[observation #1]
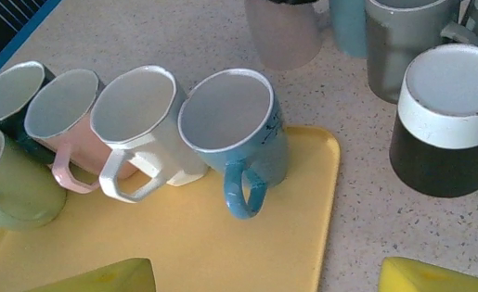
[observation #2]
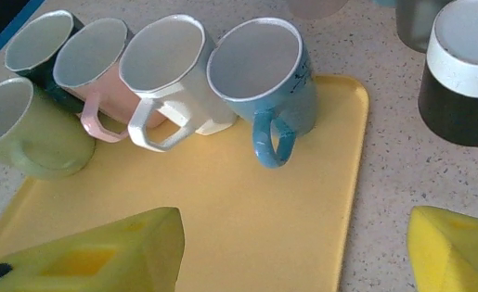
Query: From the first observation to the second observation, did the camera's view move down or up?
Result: down
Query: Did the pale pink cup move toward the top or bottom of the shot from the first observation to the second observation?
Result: top
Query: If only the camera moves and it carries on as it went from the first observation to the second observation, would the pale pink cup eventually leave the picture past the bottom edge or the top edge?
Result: the top edge
